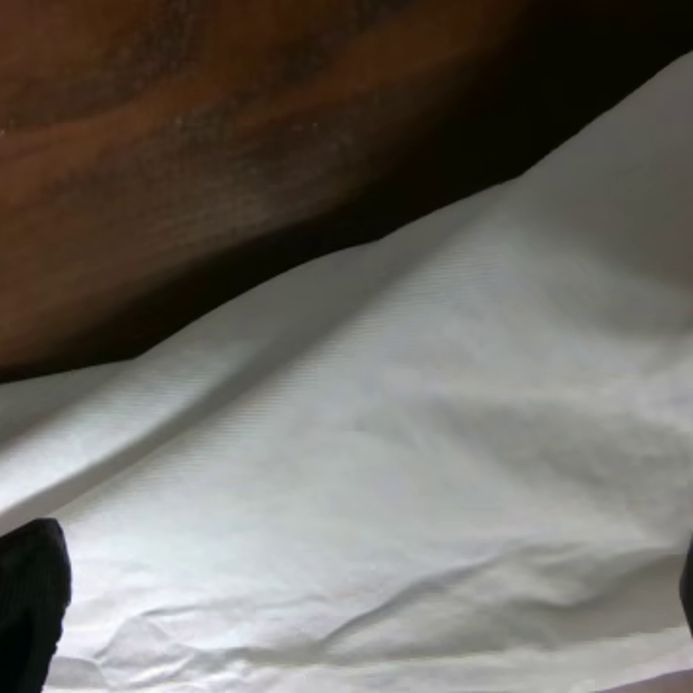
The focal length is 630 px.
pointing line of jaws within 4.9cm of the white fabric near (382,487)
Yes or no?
Yes

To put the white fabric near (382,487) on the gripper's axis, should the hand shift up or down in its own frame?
Down

